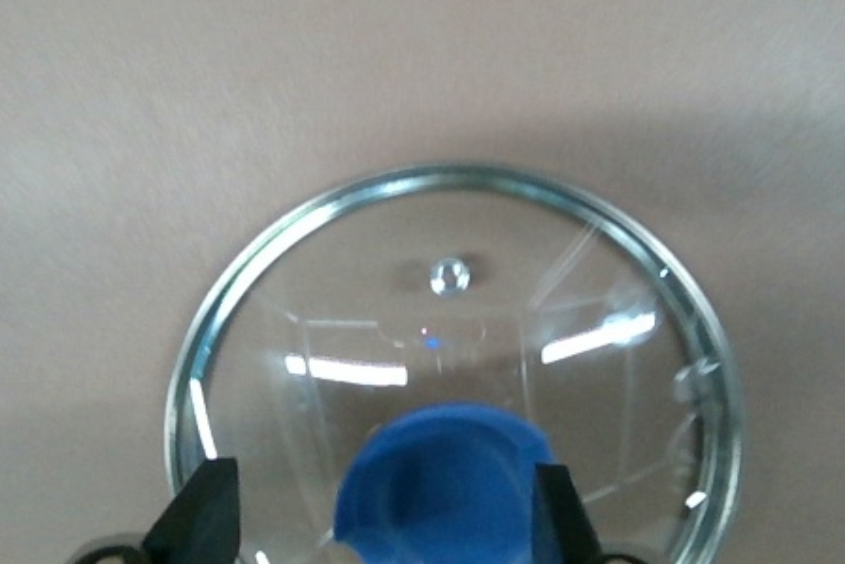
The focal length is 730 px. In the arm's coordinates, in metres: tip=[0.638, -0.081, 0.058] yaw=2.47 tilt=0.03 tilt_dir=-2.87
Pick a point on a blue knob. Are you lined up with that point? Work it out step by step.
Blue knob: pixel (449, 521)
Going straight down, the gripper lands at: (386, 507)
Error right in the picture: about 0.015 m
Error up in the picture: about -0.004 m
Picture right, in the arm's axes = (cos(yaw), sin(yaw)) = (cos(2.47), sin(2.47)) = (-0.783, 0.622)
Picture up, in the arm's axes = (-sin(yaw), cos(yaw)) = (-0.622, -0.783)
Move = error right * picture right + error up * picture up = 0.015 * (-0.783, 0.622) + (-0.004) * (-0.622, -0.783) = (-0.009, 0.012) m
New position = tip + move = (0.638, -0.081) + (-0.009, 0.012) = (0.629, -0.069) m
Length of the move = sqrt((-0.009)^2 + 0.012^2) = 0.015 m
Lined up (within 0.02 m)? 0.015 < 0.02, so yes
